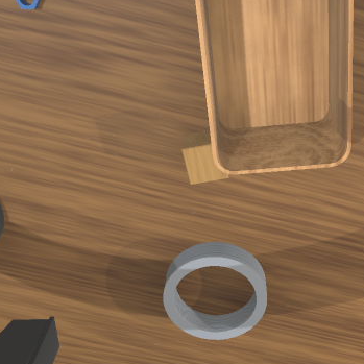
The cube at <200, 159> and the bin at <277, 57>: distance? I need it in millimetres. 97 millimetres
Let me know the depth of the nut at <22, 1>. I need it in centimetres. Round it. 42 centimetres
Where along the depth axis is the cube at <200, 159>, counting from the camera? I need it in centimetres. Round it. 44 centimetres
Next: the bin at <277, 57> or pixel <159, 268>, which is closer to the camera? The bin at <277, 57>
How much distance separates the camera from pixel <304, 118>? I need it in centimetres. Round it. 45 centimetres
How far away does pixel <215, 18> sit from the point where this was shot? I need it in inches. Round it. 16 inches
